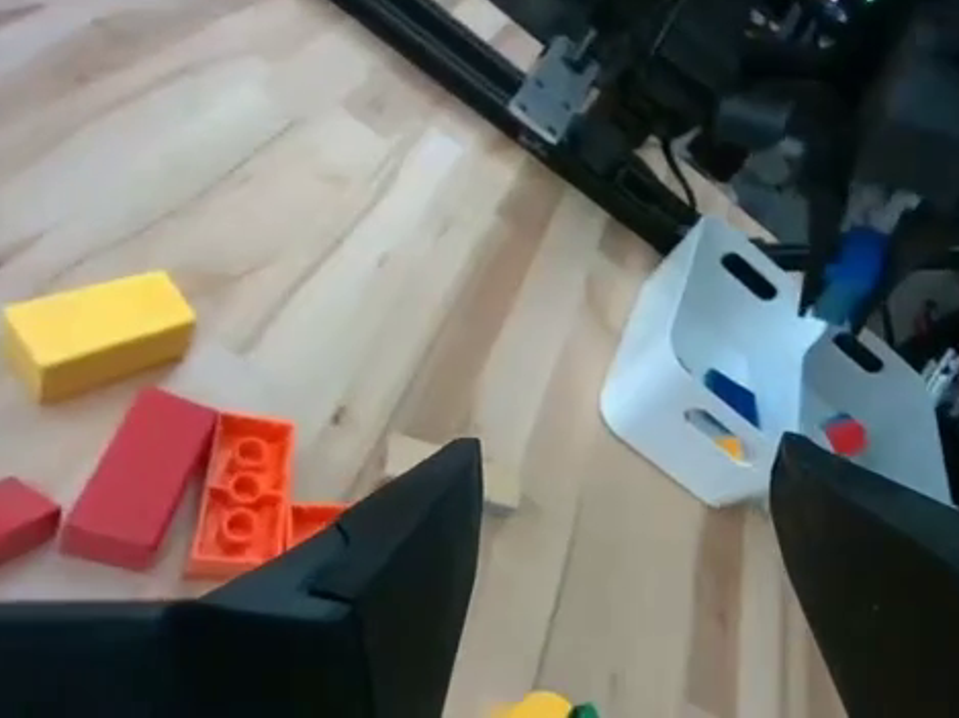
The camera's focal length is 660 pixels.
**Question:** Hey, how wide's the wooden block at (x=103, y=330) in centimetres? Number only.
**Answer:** 3.8

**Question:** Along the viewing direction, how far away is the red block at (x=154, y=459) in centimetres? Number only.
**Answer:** 24.9

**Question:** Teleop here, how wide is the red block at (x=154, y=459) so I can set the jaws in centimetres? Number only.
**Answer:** 3.1

